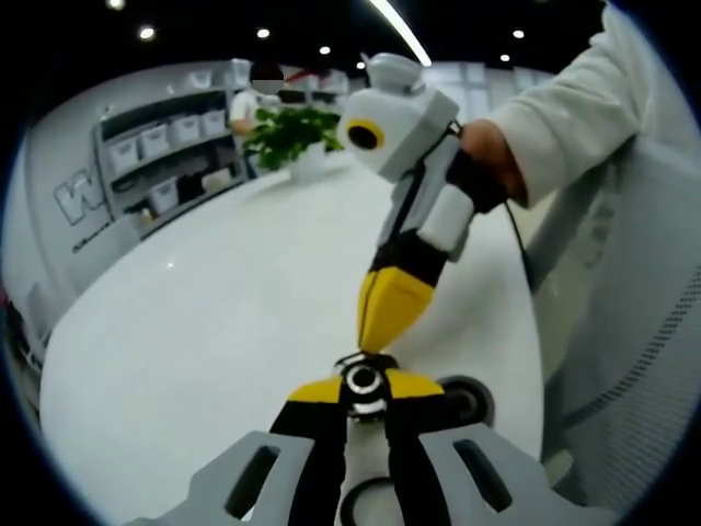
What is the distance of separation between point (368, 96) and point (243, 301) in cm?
22.5

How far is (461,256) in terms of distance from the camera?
24.4 centimetres

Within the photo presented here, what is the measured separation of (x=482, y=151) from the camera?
0.131 meters

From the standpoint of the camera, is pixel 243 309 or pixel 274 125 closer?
pixel 243 309

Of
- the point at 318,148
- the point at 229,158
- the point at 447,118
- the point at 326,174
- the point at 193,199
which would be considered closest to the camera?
the point at 447,118

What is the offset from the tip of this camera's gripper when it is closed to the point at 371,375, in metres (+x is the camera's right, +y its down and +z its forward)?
(0.003, 0.001, 0.007)

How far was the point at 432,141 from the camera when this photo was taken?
5.05 inches

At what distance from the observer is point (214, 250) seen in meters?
0.377

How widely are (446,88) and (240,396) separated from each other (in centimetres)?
535.2

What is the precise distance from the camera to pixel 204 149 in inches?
78.89

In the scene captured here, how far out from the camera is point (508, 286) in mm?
191

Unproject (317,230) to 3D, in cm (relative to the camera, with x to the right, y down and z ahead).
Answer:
(-6.8, -6.1, 36.0)

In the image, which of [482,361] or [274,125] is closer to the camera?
[482,361]

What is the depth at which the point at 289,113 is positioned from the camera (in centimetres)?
61.9

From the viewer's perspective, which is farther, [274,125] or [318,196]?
[274,125]

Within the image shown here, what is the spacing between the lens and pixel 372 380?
0.119 metres

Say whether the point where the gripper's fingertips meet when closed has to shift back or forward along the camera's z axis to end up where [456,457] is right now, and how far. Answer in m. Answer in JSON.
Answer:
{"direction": "back", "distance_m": 0.071}

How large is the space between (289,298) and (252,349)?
2.64 inches

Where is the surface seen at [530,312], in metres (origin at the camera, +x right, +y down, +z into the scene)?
(0.147, 0.037, 0.159)

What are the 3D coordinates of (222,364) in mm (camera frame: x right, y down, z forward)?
(-116, 80, 160)

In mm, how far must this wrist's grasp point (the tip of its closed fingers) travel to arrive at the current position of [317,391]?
35

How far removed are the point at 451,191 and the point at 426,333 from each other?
10.6 centimetres

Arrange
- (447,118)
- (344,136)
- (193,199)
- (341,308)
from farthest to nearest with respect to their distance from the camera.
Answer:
(193,199) → (341,308) → (344,136) → (447,118)

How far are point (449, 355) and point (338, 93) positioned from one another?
14.977 feet

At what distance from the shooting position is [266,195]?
2.272 feet

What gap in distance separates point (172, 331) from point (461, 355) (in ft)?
0.963

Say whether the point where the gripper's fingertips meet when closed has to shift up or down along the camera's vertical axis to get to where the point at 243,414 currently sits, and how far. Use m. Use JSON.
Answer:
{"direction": "down", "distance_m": 0.041}
